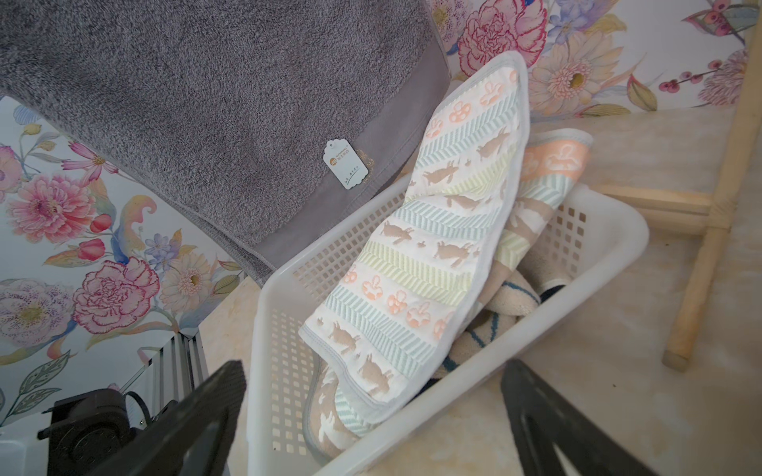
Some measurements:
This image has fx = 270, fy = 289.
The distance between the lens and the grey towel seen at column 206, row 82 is 30 cm.
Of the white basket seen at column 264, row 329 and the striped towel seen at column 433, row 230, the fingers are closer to the striped towel.
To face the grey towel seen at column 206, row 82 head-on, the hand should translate 19 cm to the left and 9 cm up.
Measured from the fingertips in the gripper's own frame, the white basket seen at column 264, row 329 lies 13 cm to the left, 16 cm down and 17 cm forward.
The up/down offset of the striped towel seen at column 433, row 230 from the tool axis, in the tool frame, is 4 cm down.
